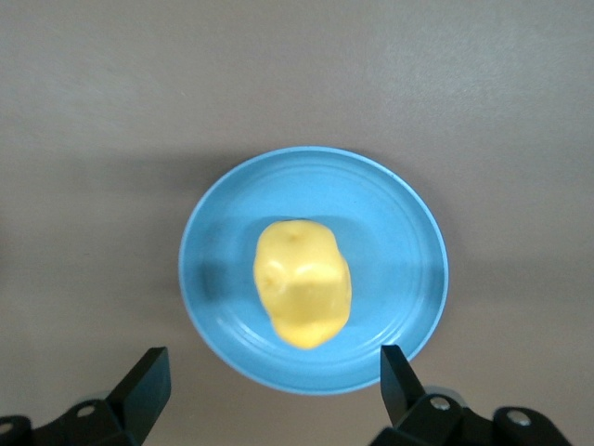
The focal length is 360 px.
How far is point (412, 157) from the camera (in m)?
0.26
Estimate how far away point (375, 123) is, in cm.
25.8
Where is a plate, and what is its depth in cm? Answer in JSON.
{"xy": [384, 228], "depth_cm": 26.9}
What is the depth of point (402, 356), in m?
0.14
